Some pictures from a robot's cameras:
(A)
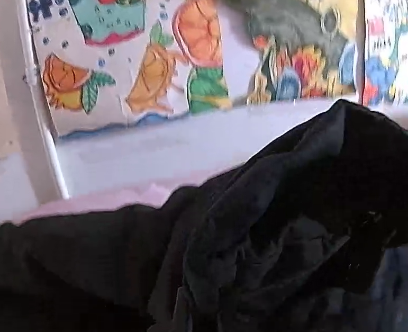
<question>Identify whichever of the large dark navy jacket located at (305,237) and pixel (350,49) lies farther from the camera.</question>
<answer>Pixel (350,49).</answer>
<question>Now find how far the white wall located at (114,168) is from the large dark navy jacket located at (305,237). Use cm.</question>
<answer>About 37.3 cm.</answer>
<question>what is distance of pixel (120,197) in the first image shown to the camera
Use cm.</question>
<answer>About 40.1 cm.</answer>
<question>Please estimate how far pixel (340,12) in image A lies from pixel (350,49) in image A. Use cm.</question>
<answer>About 7.1 cm.</answer>
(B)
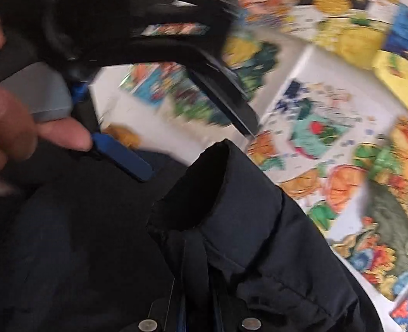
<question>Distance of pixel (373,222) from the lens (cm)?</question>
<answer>About 42.5 cm.</answer>
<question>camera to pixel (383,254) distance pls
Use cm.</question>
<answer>About 40.2 cm.</answer>
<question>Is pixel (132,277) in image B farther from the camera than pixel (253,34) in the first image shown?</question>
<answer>No.</answer>
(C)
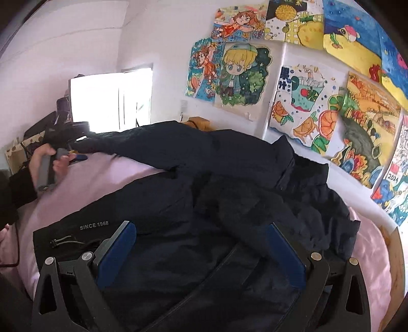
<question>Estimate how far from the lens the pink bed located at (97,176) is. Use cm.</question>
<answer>About 29.7 cm.</answer>
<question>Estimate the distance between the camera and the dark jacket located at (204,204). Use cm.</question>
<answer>About 31.4 cm.</answer>
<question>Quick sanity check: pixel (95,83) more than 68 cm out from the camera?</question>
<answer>Yes.</answer>
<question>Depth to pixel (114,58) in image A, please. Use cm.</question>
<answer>About 41.1 cm.</answer>
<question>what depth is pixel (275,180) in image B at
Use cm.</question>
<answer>About 53.1 cm.</answer>
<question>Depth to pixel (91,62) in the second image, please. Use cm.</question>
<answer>About 11.6 cm.</answer>
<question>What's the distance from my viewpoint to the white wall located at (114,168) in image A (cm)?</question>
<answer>About 47.1 cm.</answer>
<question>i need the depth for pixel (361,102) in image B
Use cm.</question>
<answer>About 46.0 cm.</answer>
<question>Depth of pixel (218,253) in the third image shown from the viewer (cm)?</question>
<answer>About 24.1 cm.</answer>
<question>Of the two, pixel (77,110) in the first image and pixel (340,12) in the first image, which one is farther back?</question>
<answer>Pixel (340,12) in the first image.</answer>
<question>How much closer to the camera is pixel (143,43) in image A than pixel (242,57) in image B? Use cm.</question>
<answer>18.3 cm.</answer>
